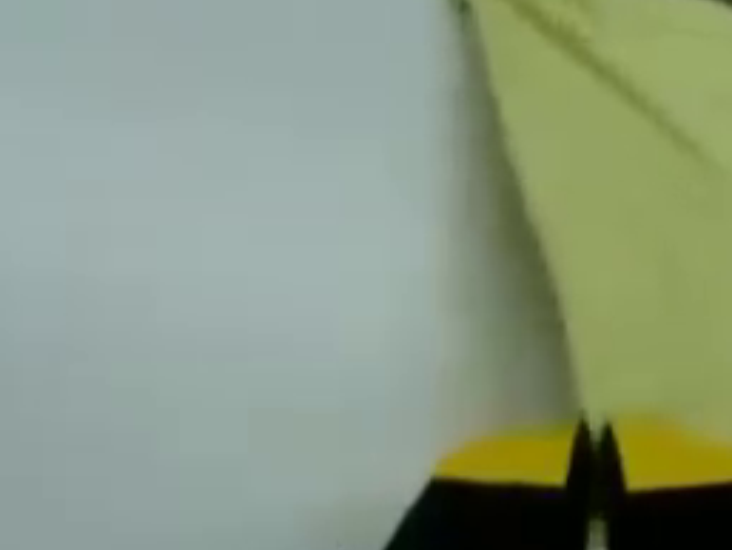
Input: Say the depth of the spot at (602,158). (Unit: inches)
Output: 7 in.
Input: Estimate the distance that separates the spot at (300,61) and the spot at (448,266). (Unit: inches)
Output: 3 in.
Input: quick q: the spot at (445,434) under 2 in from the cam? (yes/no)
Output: No.
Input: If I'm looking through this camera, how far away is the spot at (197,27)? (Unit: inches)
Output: 7 in.
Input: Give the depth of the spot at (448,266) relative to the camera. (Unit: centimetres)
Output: 16 cm.
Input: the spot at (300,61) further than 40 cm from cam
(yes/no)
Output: No.
